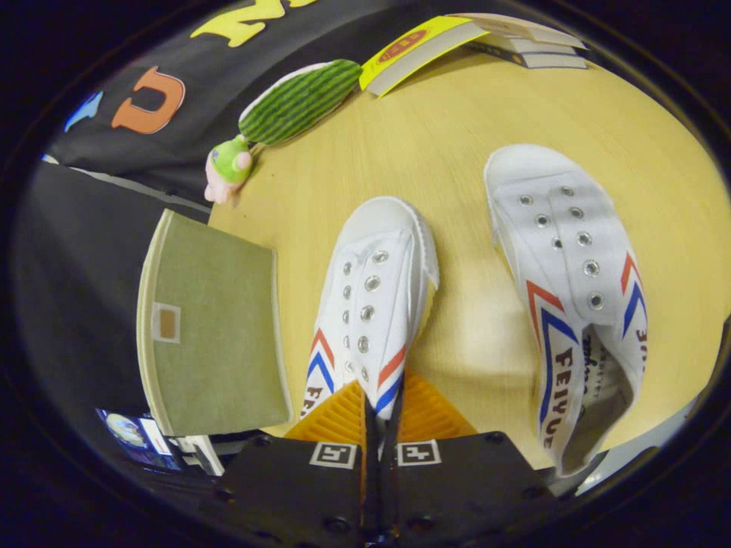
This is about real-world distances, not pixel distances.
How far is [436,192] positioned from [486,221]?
0.061 m

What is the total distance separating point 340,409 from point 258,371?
194 millimetres

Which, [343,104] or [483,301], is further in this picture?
[343,104]

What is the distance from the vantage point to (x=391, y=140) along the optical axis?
27.6 cm

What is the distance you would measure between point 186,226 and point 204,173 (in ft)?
2.500

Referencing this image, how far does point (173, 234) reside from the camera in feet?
0.663

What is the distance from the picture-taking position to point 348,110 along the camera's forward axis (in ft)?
1.233

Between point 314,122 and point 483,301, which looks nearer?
point 483,301

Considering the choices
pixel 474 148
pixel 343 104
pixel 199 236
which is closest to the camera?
pixel 474 148

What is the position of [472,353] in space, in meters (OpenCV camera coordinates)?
(0.077, 0.066, 0.157)

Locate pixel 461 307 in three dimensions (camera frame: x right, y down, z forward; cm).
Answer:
(7.1, 2.8, 17.3)

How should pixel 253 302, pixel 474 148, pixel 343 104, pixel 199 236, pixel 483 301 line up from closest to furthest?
pixel 483 301, pixel 474 148, pixel 199 236, pixel 253 302, pixel 343 104

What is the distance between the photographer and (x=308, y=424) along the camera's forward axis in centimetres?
8.2

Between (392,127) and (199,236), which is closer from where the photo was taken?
(199,236)

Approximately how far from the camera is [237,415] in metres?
0.193

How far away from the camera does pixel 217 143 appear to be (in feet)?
1.968

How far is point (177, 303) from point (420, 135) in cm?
34.5

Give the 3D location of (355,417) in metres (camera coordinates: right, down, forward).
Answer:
(-0.005, 0.072, 0.090)

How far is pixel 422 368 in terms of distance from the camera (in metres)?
0.175

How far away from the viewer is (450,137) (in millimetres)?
223

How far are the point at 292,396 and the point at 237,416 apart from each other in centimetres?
8.0

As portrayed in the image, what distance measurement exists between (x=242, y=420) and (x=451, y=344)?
23.6 centimetres

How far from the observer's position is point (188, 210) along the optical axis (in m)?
0.855
